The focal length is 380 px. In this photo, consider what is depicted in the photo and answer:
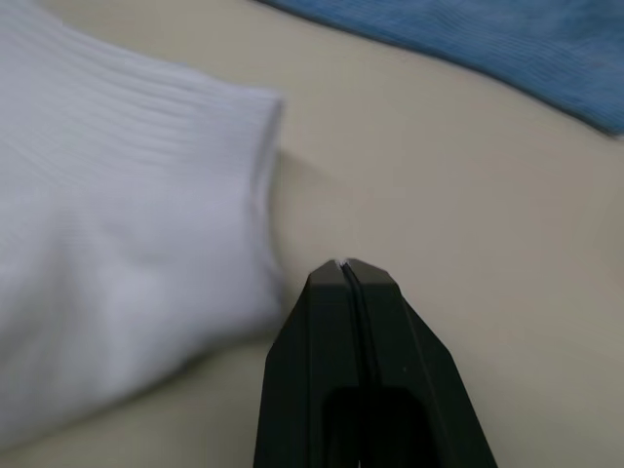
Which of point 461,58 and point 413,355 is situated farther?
point 461,58

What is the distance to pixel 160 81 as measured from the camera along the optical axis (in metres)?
0.130

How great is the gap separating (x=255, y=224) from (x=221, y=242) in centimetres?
1.1

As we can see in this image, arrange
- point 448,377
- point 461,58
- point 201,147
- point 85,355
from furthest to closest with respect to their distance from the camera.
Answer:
point 461,58 → point 201,147 → point 85,355 → point 448,377

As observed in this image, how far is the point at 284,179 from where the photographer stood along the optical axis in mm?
121

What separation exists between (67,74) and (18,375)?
9.7 centimetres

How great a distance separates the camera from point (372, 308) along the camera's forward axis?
0.069 m

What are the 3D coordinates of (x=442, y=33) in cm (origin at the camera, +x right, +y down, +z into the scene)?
(5.9, -9.1, 17.3)

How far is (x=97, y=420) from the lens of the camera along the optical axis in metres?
0.083

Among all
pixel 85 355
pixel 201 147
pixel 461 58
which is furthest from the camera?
pixel 461 58

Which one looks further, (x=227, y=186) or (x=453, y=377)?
(x=227, y=186)

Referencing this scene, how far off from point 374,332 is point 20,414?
75 millimetres

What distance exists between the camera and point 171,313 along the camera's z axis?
0.307ft

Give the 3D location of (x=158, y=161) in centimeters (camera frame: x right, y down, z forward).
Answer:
(-4.7, -2.1, 11.5)

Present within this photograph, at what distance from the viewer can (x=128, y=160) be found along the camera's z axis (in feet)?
0.374

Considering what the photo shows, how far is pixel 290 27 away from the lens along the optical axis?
6.45 inches

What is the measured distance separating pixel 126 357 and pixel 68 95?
0.291 feet

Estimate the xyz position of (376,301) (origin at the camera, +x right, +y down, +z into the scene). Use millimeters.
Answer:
(12, 13, 71)

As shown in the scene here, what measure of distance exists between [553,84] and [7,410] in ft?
0.725

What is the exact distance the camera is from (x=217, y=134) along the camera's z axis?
123 mm

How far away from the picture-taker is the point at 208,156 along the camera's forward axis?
0.387ft

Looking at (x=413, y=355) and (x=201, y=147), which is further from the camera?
(x=201, y=147)
